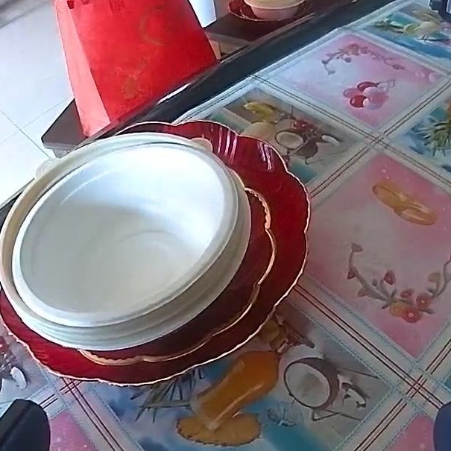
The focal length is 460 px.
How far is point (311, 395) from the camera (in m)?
0.25
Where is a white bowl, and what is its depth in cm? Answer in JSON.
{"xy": [136, 224], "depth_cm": 28.9}
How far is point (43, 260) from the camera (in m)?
0.25
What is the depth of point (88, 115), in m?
0.75
